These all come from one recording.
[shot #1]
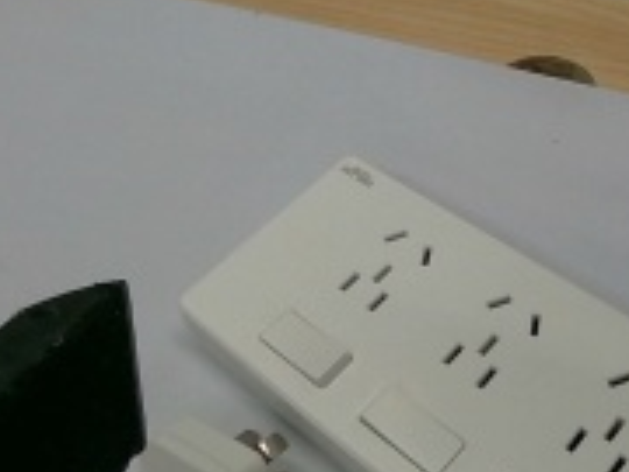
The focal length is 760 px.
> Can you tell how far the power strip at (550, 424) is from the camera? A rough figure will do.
roughly 20 centimetres
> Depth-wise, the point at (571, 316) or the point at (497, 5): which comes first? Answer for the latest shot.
the point at (571, 316)
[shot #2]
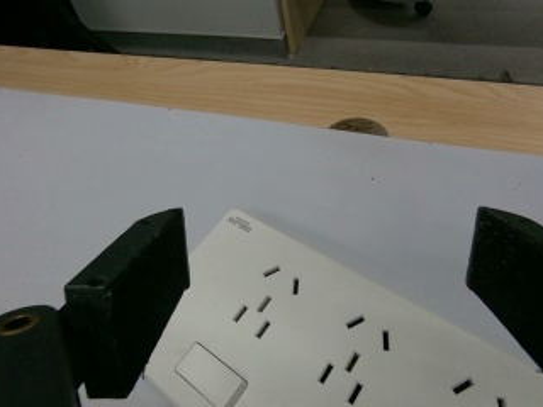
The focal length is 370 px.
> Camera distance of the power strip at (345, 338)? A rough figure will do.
roughly 14 centimetres
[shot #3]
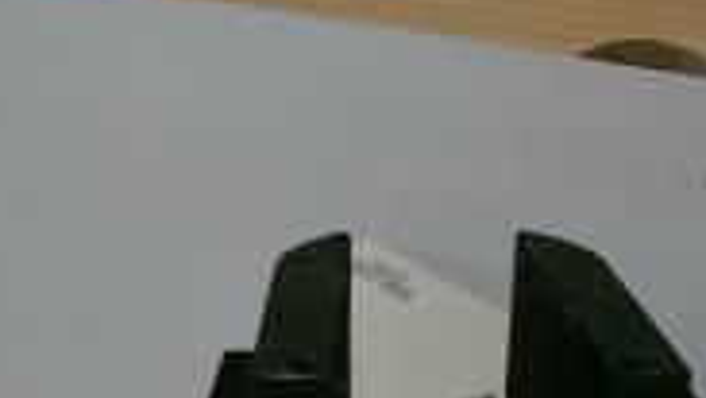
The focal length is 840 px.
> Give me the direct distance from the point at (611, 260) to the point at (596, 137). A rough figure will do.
roughly 4 centimetres
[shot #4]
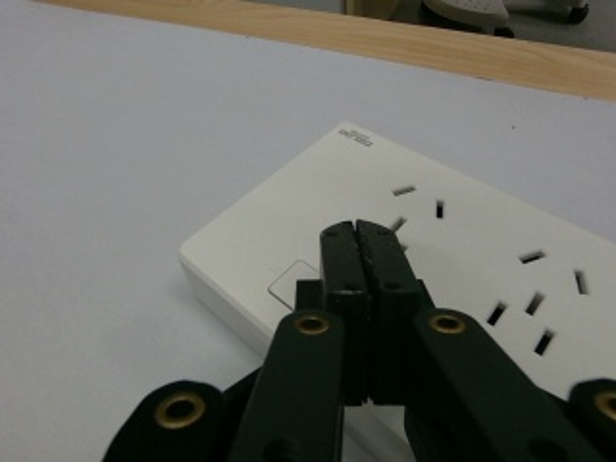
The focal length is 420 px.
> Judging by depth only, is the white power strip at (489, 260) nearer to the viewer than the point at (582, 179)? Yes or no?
yes
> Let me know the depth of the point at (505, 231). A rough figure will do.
roughly 12 centimetres
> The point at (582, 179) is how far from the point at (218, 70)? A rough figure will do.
roughly 20 centimetres
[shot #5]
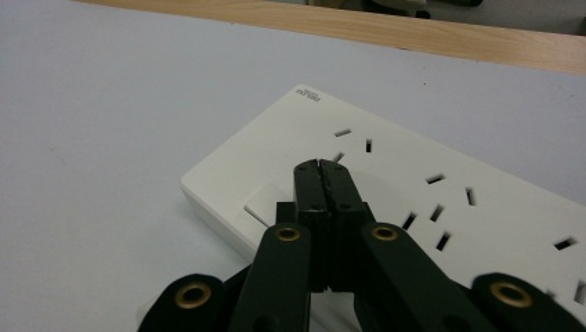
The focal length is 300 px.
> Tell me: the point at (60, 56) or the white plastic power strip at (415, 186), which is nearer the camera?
the white plastic power strip at (415, 186)
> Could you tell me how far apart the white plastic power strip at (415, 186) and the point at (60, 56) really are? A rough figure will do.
roughly 31 centimetres
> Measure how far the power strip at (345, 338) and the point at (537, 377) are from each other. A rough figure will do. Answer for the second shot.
roughly 7 centimetres
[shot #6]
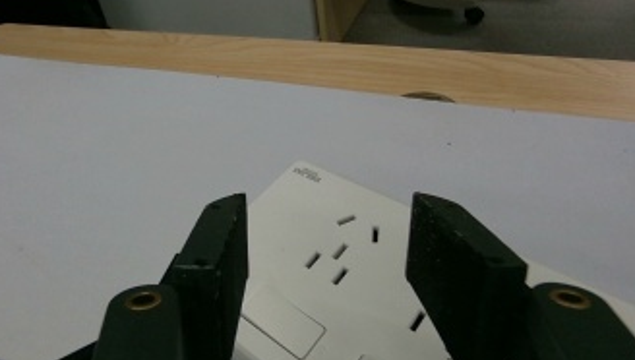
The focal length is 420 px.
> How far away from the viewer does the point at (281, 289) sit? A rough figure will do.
roughly 15 centimetres
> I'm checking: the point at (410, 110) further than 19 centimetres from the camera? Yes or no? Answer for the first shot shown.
yes
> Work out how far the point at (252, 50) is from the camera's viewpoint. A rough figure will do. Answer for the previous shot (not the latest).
roughly 24 centimetres
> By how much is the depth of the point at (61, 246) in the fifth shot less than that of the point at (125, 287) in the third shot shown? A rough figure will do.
6 centimetres
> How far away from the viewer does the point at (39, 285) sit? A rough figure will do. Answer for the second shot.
roughly 22 centimetres
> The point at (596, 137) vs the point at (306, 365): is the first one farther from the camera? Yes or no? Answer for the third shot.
yes
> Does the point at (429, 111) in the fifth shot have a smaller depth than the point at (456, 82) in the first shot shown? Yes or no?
yes
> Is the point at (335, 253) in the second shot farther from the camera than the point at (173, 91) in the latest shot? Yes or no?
no
